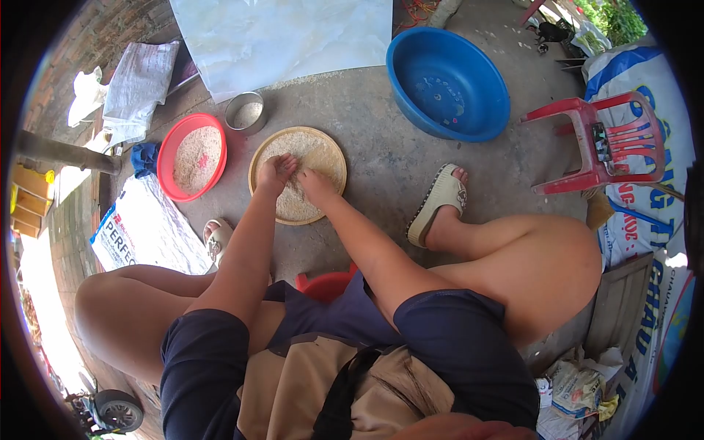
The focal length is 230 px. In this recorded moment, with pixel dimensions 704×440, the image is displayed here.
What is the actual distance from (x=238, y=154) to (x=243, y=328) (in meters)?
0.527

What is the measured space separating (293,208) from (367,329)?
38.8cm

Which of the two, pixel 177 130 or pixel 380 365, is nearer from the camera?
pixel 380 365

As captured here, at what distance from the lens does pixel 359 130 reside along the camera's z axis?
0.618 meters

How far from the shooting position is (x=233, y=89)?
0.552 meters

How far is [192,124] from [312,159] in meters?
0.418

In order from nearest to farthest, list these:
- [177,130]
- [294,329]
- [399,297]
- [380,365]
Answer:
[380,365] < [399,297] < [294,329] < [177,130]

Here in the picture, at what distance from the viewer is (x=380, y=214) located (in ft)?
2.049

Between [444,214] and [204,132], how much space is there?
0.737 metres

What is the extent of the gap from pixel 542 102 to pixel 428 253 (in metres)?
0.933

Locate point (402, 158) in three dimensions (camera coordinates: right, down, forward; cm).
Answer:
(13.1, -17.6, 63.1)

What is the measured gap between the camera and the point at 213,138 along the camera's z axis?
1.799 ft

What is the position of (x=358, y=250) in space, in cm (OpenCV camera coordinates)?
(0.2, 5.0, 35.9)

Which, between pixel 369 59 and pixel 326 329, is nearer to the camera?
pixel 326 329

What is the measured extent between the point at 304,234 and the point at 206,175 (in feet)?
1.149

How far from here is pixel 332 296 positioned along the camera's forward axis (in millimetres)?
462

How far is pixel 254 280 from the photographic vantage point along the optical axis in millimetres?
301

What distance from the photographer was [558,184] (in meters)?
0.565

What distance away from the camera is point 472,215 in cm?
66.5

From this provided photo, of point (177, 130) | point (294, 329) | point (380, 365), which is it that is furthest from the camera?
point (177, 130)

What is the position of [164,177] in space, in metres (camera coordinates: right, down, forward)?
(-0.587, -0.126, 0.493)

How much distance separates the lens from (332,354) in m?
0.224
